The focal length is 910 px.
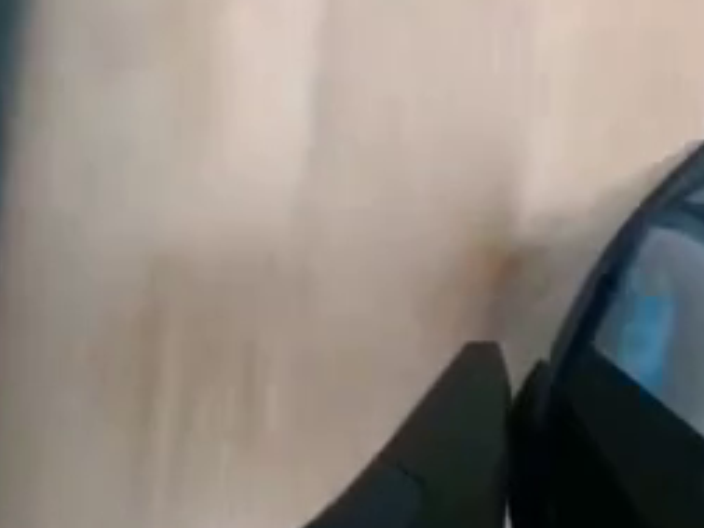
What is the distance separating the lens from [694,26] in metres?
0.206

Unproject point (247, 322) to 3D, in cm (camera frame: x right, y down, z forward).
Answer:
(-2.0, 1.1, 18.2)

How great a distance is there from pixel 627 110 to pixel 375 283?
0.071 meters

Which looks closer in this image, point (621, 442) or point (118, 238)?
point (621, 442)

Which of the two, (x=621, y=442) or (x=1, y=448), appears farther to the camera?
(x=1, y=448)

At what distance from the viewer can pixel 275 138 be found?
0.605 feet

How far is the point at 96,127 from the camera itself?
0.582 ft

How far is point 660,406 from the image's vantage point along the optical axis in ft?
0.271

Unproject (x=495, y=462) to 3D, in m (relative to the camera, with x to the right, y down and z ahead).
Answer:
(0.012, 0.016, 0.073)

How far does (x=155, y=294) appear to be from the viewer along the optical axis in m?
0.178

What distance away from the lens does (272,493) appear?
18.1 cm

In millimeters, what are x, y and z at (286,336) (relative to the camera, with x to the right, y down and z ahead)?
(-13, 14, 183)

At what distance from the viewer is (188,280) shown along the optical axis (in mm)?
180

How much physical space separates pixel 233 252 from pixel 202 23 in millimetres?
47

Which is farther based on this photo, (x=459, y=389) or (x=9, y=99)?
(x=9, y=99)

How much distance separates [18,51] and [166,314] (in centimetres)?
5.7

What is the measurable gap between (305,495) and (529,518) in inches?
3.72

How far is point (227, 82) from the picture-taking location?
18.3 cm

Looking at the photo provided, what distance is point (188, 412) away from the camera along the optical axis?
0.585ft

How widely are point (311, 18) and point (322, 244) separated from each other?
4.7 centimetres
